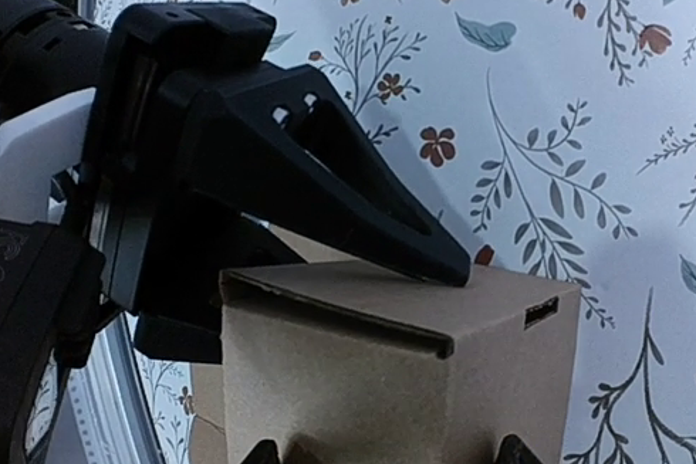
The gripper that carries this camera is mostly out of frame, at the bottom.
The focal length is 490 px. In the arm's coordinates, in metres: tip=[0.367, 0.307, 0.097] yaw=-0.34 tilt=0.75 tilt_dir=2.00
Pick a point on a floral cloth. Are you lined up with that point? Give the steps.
Floral cloth: at (585, 58)
Going straight down, the gripper lands at: (387, 461)
Error right in the image ≈ 0.032 m
Error up in the image ≈ 0.111 m
Image right, in the arm's axes = (cos(yaw), sin(yaw)) = (cos(-0.34), sin(-0.34)) = (0.943, -0.333)
Image up, in the arm's axes = (-sin(yaw), cos(yaw)) = (0.333, 0.943)
Move = error right * image right + error up * image up = 0.032 * (0.943, -0.333) + 0.111 * (0.333, 0.943) = (0.067, 0.094) m
Goal = tip + move = (0.367, 0.307) + (0.067, 0.094) = (0.434, 0.401) m
Distance to move = sqrt(0.067^2 + 0.094^2) = 0.115 m
Lined up (within 0.02 m)? 0.115 >= 0.02, so no
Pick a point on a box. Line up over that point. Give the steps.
Box: at (387, 380)
Going straight down, the gripper lands at: (387, 461)
Error right in the image ≈ 0.009 m
Error up in the image ≈ 0.022 m
Image right, in the arm's axes = (cos(yaw), sin(yaw)) = (cos(-0.34), sin(-0.34)) = (0.943, -0.333)
Image up, in the arm's axes = (-sin(yaw), cos(yaw)) = (0.333, 0.943)
Move = error right * image right + error up * image up = 0.009 * (0.943, -0.333) + 0.022 * (0.333, 0.943) = (0.016, 0.018) m
Goal = tip + move = (0.367, 0.307) + (0.016, 0.018) = (0.383, 0.325) m
Distance to move = sqrt(0.016^2 + 0.018^2) = 0.024 m
Lined up before the move (within 0.02 m)? 0.024 >= 0.02, so no
